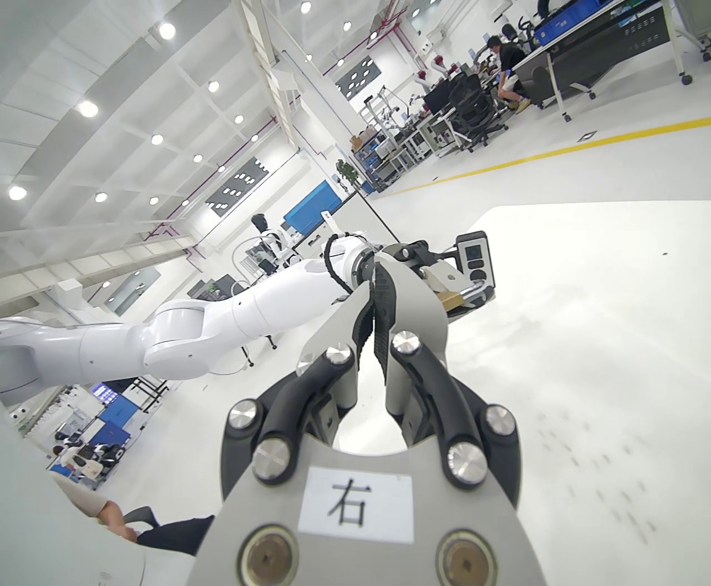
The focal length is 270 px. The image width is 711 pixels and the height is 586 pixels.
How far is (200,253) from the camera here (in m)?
5.581

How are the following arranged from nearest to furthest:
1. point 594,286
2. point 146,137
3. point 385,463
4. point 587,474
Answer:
point 385,463, point 587,474, point 594,286, point 146,137

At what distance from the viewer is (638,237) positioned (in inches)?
13.04

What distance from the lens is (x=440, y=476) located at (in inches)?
2.38

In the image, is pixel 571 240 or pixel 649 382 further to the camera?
pixel 571 240

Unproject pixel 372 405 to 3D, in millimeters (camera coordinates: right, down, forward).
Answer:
(11, 223, 463)

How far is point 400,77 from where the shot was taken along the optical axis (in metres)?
5.776

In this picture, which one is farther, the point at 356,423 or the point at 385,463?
the point at 356,423

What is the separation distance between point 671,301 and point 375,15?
7350 mm

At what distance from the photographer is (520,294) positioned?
15.93 inches

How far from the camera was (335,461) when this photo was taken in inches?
2.45

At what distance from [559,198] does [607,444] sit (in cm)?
196.5

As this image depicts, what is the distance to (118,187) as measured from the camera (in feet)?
13.236

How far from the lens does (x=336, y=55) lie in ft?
17.952

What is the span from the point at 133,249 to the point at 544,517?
6864 mm

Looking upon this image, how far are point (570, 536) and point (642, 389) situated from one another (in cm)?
13.7

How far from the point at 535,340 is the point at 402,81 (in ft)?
23.007

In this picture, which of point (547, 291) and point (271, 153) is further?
point (271, 153)

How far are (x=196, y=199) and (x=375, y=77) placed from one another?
15.436ft

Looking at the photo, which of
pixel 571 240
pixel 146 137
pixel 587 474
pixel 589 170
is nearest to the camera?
pixel 587 474

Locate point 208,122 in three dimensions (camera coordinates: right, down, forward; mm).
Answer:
(-2823, -2737, 4543)

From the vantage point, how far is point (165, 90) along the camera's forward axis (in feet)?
11.013

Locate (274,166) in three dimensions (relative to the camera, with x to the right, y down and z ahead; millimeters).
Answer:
(-2057, -2487, 5877)
